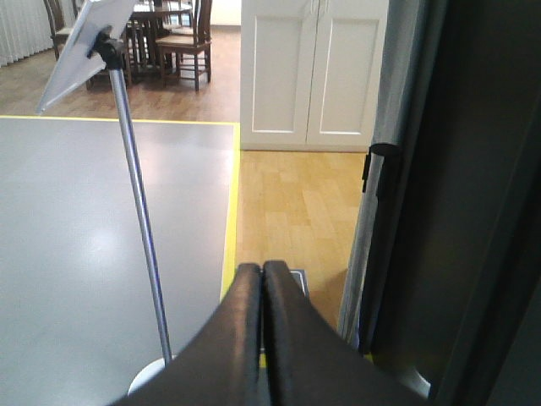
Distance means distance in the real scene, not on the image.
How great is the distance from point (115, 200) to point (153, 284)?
1.426 m

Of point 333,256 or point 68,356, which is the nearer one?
point 68,356

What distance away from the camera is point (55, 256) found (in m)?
1.891

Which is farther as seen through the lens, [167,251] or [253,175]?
[253,175]

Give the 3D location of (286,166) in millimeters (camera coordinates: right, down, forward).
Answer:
(182, -124, 2831)

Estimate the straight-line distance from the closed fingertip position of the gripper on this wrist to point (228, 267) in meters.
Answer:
1.758

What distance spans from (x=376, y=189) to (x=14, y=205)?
212.1 centimetres

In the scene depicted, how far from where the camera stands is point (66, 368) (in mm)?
1382

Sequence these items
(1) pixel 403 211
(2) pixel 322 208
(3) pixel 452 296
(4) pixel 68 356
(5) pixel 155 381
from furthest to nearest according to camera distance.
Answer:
(2) pixel 322 208, (4) pixel 68 356, (1) pixel 403 211, (3) pixel 452 296, (5) pixel 155 381

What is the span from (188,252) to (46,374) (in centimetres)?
73.9

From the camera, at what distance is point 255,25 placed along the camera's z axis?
2.681m

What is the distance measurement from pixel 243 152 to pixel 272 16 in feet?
3.043

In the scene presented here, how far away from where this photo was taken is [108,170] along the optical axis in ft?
8.756

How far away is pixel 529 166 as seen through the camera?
0.747 ft

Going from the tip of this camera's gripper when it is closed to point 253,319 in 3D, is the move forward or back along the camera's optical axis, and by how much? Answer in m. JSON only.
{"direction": "back", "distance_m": 0.035}

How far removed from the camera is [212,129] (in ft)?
11.020

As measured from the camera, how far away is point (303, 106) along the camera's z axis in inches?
115.39

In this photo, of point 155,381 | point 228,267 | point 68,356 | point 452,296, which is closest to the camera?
point 155,381

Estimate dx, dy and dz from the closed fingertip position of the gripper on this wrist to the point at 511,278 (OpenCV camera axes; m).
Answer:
(0.149, 0.026, 0.130)

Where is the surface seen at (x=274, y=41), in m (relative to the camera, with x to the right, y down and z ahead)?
(0.092, -0.929, 2.732)

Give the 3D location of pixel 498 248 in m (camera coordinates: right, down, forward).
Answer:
(0.142, 0.038, 0.252)

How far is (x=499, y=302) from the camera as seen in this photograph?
0.261 m

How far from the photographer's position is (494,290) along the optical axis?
0.261m

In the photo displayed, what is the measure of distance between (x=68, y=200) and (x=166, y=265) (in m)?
0.842

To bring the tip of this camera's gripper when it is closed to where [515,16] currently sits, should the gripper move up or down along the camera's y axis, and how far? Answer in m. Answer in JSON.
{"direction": "up", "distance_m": 0.303}

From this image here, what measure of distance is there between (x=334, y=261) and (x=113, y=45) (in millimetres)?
1431

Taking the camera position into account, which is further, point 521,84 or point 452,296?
point 452,296
